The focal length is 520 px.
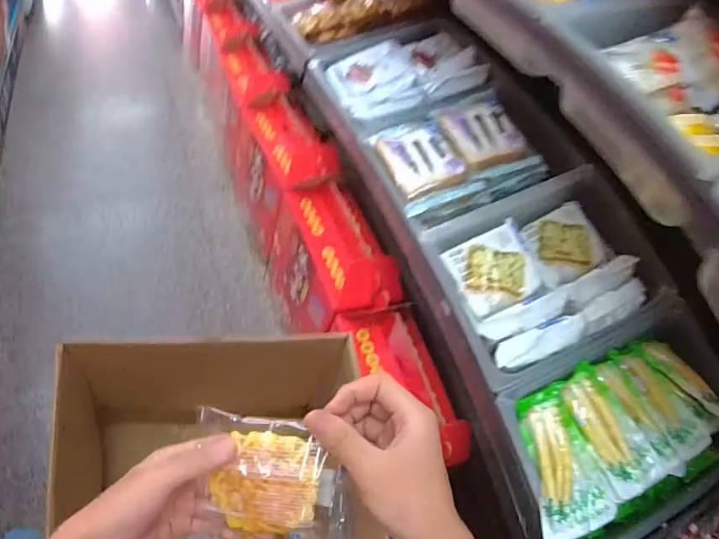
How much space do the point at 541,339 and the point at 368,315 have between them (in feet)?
1.004

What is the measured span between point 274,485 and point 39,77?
1904 mm

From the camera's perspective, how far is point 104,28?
2.077 metres

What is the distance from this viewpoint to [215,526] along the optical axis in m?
0.350

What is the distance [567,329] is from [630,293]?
0.112 m

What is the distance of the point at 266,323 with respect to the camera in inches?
45.05

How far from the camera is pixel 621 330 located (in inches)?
24.25

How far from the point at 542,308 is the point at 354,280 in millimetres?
337

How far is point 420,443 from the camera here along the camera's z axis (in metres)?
0.331

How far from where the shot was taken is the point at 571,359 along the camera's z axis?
1.984 feet

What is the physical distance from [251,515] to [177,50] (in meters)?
1.942

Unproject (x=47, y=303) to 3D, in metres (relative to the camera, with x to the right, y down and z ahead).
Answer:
(-0.682, 0.073, 0.994)

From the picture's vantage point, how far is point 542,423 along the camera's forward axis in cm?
56.6

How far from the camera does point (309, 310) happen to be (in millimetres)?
970

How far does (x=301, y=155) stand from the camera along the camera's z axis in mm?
1016

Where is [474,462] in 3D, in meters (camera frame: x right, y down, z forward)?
(0.196, 0.297, 0.776)

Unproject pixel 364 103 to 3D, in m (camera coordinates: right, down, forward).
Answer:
(0.019, -0.281, 0.861)

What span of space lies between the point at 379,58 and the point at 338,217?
12.24 inches
